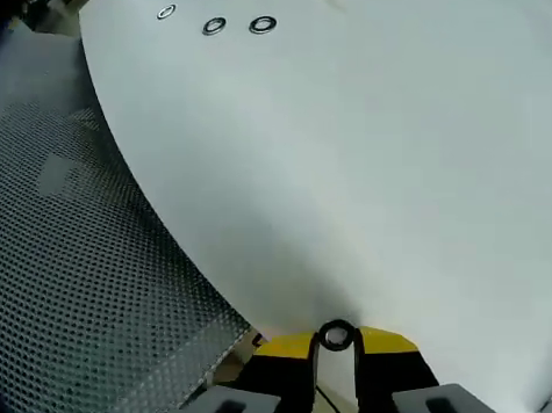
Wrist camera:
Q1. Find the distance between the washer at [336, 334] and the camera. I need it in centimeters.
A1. ~11.3 centimetres

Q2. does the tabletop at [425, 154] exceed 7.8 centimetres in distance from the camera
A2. yes

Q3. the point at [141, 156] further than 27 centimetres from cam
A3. no

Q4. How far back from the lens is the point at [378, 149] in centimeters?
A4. ~12.3 centimetres

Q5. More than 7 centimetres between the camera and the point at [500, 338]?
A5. yes

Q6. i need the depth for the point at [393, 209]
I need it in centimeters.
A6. ~11.9 centimetres

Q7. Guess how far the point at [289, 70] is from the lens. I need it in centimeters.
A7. ~13.5 centimetres

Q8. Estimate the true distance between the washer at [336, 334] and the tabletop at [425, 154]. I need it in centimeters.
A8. ~11.2 centimetres

